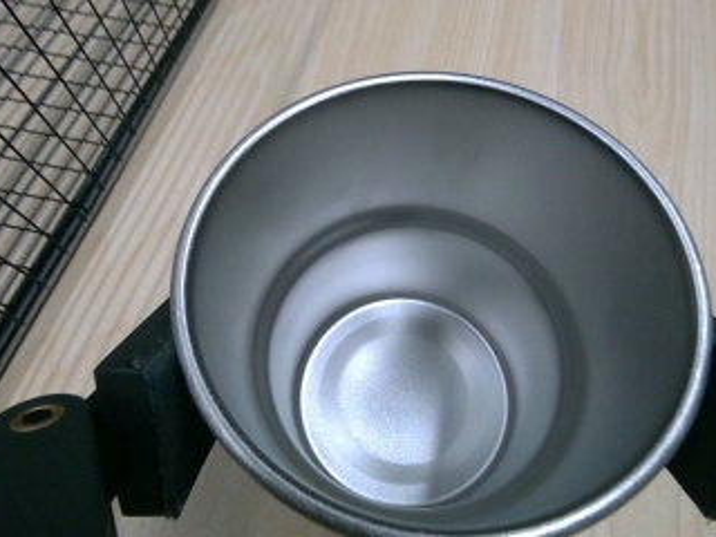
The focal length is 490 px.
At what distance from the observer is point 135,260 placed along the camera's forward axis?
16.8 centimetres

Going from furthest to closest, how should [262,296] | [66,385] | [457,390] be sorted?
[66,385] > [457,390] > [262,296]

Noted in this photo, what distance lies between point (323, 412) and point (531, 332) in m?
0.049

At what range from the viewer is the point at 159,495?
0.066 metres

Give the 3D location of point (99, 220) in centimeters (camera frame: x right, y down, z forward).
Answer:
(-9.2, -1.7, 17.5)

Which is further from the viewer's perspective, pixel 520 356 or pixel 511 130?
pixel 520 356

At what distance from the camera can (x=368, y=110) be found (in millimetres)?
80

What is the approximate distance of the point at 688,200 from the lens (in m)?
0.178

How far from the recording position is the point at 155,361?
6.3 cm

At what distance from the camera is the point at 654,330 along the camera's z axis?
66mm

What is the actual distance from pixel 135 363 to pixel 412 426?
0.065 meters

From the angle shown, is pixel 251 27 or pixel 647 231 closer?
pixel 647 231

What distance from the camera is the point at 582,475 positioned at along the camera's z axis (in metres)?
0.065

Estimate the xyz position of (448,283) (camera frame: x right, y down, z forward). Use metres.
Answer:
(0.022, 0.004, 0.118)

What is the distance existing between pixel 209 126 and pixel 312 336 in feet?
0.385

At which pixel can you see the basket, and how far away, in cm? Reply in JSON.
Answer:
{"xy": [1, 168], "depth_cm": 18.4}

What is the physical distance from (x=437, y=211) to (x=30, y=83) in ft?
0.638

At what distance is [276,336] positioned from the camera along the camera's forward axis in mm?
99
